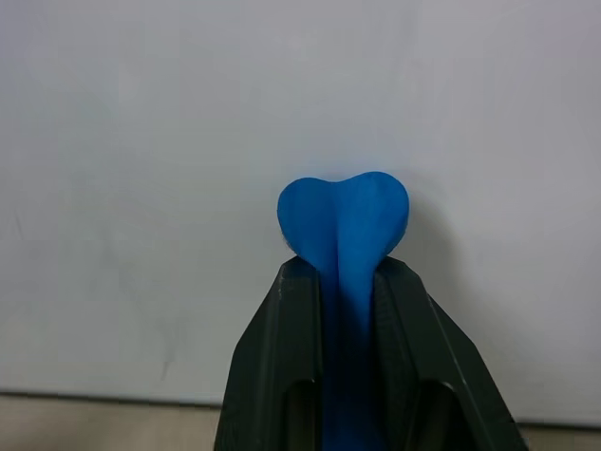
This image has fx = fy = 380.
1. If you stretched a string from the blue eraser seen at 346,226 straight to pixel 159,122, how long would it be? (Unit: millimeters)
Close to 58 mm.
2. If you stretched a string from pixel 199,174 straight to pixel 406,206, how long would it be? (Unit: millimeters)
Close to 58 mm.
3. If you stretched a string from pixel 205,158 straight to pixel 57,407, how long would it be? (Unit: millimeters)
Close to 146 mm.
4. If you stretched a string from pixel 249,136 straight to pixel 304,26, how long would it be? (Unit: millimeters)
Close to 30 mm.
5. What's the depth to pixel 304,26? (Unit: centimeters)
It's roughly 8.7 cm from the lens.
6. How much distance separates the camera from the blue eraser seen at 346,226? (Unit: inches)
I'd say 3.5 in.
